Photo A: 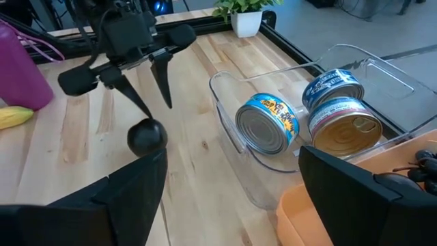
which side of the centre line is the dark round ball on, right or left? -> Left.
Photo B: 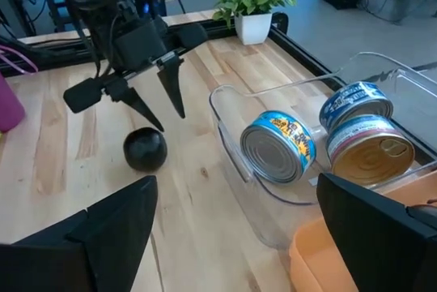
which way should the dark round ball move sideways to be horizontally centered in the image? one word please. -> Right.
